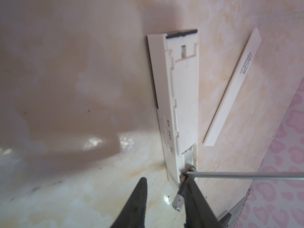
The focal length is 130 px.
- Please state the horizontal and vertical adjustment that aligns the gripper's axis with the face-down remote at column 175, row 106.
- right 0.8 cm, then up 4.8 cm
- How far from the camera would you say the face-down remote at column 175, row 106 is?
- 9.3 cm
